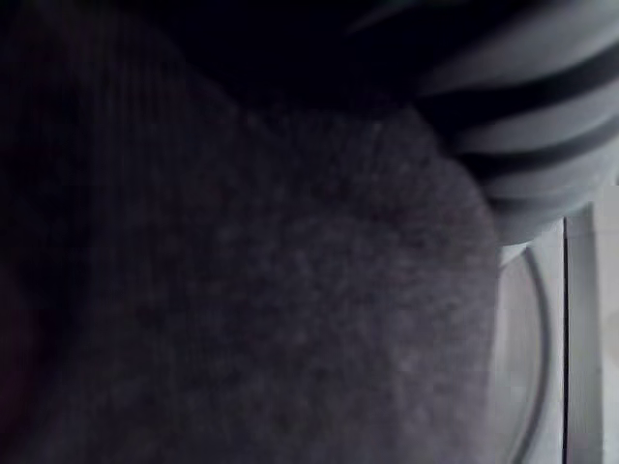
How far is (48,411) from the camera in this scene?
0.227 feet

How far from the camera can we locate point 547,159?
5.0cm

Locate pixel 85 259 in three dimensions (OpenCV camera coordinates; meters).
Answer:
(-0.059, 0.005, 0.074)

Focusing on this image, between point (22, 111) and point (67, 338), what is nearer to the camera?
point (22, 111)

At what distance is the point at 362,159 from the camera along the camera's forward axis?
0.221ft

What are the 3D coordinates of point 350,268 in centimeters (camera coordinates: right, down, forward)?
(0.8, 0.6, 6.5)

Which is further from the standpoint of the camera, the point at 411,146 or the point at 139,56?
the point at 411,146

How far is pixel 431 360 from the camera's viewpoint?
0.219 ft

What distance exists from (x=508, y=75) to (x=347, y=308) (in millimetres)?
53

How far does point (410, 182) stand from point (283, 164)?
31 millimetres

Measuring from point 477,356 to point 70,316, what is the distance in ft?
0.33

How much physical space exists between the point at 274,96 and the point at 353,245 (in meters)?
0.04

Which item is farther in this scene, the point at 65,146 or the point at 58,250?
the point at 58,250

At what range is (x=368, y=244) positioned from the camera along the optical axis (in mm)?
66

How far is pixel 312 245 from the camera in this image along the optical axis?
0.204 feet

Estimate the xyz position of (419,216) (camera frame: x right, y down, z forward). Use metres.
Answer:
(0.025, -0.006, 0.070)

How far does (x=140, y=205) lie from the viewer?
2.86 inches

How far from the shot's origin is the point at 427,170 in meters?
0.07

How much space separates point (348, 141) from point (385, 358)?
49 millimetres

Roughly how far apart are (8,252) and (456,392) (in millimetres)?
88

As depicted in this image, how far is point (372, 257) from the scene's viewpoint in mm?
66
